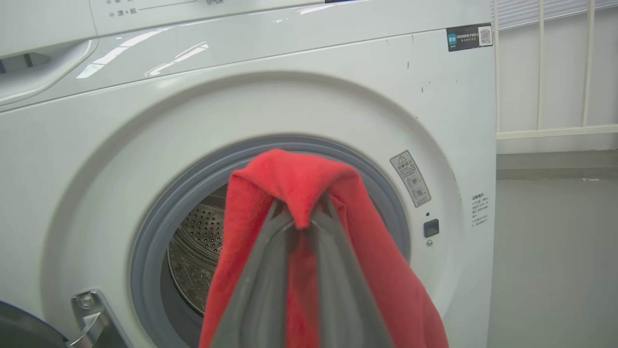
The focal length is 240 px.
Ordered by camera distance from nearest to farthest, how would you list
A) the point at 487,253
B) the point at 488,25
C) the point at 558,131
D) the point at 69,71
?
the point at 69,71 < the point at 488,25 < the point at 487,253 < the point at 558,131

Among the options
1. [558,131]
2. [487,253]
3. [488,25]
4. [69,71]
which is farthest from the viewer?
[558,131]

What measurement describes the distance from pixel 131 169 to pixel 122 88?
0.246 ft

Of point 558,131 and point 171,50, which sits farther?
point 558,131

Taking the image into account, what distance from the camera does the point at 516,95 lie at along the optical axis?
1579mm

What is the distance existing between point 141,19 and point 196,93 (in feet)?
0.230

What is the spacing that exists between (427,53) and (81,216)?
0.386 m

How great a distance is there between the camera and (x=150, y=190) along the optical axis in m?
0.234

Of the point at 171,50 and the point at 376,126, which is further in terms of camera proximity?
the point at 376,126

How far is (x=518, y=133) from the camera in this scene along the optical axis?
1.609m

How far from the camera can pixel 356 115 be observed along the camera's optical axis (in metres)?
0.264

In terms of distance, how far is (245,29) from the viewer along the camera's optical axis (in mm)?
211

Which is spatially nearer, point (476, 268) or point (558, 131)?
point (476, 268)

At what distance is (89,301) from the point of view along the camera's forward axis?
23.8 centimetres

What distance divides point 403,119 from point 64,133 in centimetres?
32.3

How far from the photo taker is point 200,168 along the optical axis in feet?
0.792

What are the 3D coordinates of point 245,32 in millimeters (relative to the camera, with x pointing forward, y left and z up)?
(211, 55, 121)

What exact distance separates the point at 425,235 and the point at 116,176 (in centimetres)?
37.1

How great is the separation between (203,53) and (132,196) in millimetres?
153

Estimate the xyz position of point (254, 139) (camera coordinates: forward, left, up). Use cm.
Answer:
(24.7, 5.5, 2.9)

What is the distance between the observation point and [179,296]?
339 millimetres

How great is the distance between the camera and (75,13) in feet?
0.595

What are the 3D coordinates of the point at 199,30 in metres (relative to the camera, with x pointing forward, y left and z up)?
(0.203, 0.093, 0.118)
